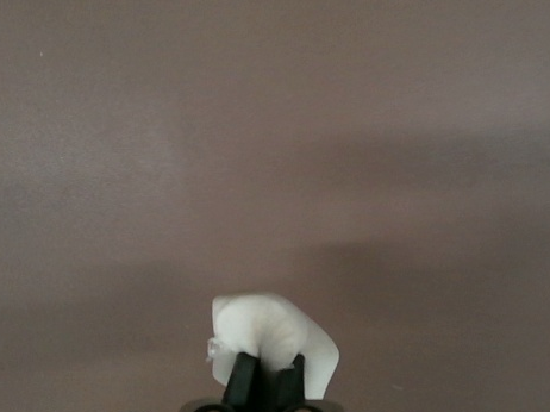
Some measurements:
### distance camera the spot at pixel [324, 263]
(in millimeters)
275 millimeters

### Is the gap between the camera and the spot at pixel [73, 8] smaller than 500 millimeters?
Yes

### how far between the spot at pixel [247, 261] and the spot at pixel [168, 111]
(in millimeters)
97 millimeters

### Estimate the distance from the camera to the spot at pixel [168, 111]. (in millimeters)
267 millimeters

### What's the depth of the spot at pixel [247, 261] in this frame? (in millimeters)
275 millimeters

